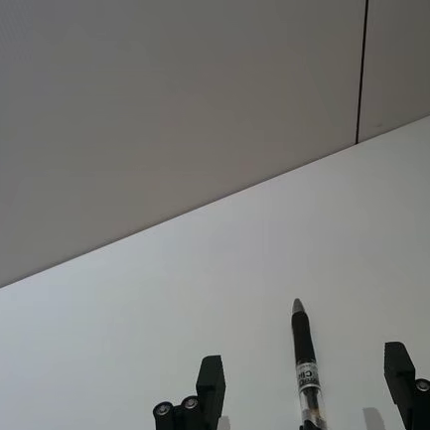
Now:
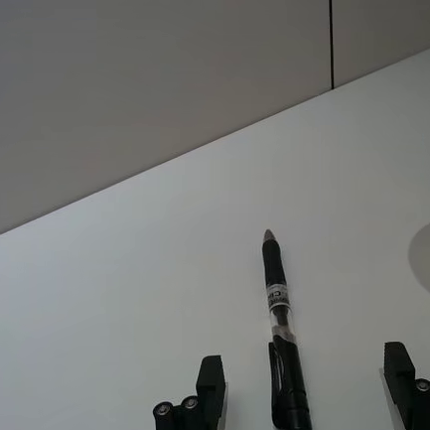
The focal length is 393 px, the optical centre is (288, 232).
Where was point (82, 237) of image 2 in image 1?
[115, 287]
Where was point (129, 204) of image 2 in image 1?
[160, 253]
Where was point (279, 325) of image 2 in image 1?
[310, 407]
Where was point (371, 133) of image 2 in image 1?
[396, 197]
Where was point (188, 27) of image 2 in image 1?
[230, 87]
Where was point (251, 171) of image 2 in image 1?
[279, 228]
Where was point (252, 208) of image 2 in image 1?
[281, 269]
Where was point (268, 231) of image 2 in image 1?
[297, 301]
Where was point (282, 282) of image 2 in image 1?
[312, 360]
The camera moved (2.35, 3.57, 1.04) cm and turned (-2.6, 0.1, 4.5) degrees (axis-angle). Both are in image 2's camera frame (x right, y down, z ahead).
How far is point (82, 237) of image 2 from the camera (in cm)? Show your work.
Match in image 1: (115, 287)
Lens distortion: small
With the camera's turn undone = (115, 287) rotated by (2.6, -0.1, -4.5) degrees = (119, 282)
Parallax in y = 282 - 237 = 45 px
Pixels from centre = 282 - 232 = 50 px
Depth = (focal length · move down - pixels from centre · move ahead) / parallax = (393 · 3.57 - 50 · 1.04) / 45 = (1403.01 - 52) / 45 = 1351.01 / 45 = 30.0 cm
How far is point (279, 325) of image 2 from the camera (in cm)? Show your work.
Match in image 1: (310, 407)
Lens distortion: small
With the camera's turn undone = (310, 407) rotated by (2.6, -0.1, -4.5) degrees = (322, 384)
Parallax in y = 384 - 325 = 59 px
Pixels from centre = 384 - 232 = 152 px
Depth = (focal length · move down - pixels from centre · move ahead) / parallax = (393 · 3.57 - 152 · 1.04) / 59 = (1403.01 - 158.08) / 59 = 1244.93 / 59 = 21.1 cm
